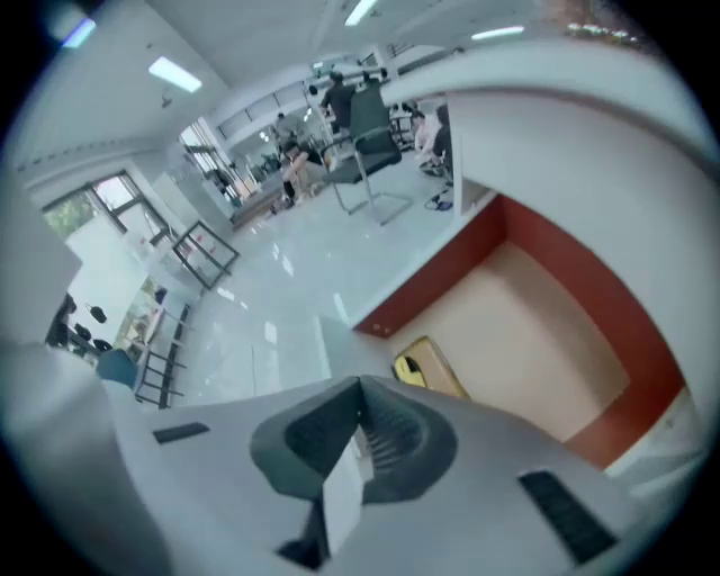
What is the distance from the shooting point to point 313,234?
5.418ft

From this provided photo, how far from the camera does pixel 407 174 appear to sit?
185.2cm

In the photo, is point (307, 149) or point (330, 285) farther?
point (307, 149)

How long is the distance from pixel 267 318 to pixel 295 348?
15.89 inches

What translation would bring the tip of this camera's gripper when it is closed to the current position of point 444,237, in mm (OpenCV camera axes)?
(110, -120, 89)

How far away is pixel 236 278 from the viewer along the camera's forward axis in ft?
5.745

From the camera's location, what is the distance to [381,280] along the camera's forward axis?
39.73 inches

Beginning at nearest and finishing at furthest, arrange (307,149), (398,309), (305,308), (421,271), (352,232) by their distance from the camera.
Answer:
(421,271), (398,309), (305,308), (352,232), (307,149)

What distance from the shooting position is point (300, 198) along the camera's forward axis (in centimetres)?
247.3

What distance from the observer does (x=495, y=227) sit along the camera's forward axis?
0.199 m

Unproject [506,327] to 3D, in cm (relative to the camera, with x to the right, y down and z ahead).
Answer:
(20.3, 5.1, 19.5)

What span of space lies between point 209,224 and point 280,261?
2582 mm

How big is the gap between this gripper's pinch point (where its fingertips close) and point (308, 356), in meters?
0.863

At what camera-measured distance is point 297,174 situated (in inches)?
86.30

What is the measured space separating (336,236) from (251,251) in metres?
1.399

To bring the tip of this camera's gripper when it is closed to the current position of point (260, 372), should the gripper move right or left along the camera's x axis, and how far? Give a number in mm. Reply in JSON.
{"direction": "left", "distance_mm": 612}

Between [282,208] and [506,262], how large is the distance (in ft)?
10.756

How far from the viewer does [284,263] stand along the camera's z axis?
1.513m

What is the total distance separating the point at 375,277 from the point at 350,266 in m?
0.228

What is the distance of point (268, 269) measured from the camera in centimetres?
157.1

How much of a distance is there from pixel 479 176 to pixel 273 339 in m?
1.200

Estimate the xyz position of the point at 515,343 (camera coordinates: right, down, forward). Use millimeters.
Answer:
(209, 70, 181)

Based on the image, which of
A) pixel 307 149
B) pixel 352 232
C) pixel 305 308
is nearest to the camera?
pixel 305 308

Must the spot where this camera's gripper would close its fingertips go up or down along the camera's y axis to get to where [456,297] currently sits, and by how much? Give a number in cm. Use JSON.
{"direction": "up", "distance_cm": 4.4}

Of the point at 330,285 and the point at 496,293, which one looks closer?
the point at 496,293

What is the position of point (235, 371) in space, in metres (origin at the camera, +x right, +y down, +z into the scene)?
(-0.873, 0.553, 0.962)

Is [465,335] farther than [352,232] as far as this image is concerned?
No
